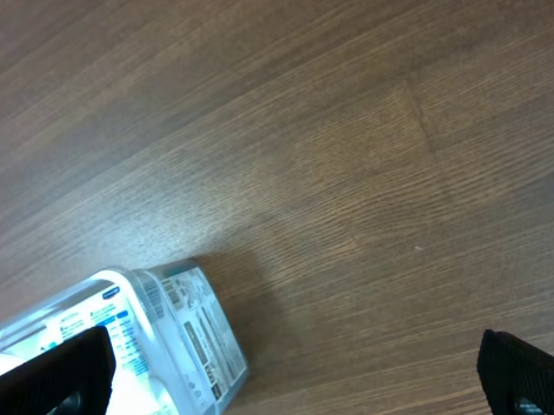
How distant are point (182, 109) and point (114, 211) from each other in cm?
10.9

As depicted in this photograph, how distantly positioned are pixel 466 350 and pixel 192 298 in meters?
0.200

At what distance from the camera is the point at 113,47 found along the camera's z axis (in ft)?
1.113

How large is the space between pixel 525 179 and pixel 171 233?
0.897ft

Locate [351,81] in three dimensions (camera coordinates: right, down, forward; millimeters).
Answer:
(55, -93, 277)

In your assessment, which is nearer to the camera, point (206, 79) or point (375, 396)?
point (375, 396)

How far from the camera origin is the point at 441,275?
10.39 inches

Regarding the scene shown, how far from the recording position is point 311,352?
298 mm

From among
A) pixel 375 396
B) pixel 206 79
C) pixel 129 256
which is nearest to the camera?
pixel 375 396

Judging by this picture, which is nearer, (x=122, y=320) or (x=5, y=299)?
(x=122, y=320)

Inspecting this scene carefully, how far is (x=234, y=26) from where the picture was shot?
303 millimetres

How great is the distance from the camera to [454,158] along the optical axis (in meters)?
0.257

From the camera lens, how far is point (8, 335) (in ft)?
1.168

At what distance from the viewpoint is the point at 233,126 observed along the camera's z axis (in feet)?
1.011

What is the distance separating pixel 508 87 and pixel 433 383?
0.707 ft

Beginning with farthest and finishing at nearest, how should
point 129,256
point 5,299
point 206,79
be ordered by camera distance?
point 5,299 → point 129,256 → point 206,79

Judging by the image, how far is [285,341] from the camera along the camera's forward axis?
30.4 centimetres

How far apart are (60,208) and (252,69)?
22.0 cm

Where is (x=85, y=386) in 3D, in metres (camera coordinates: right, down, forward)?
(-0.041, 0.039, 0.085)

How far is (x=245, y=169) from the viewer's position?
30.7 centimetres

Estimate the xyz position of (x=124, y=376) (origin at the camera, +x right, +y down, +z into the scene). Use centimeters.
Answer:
(-9.6, 10.7, 24.7)

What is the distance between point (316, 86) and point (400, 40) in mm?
67
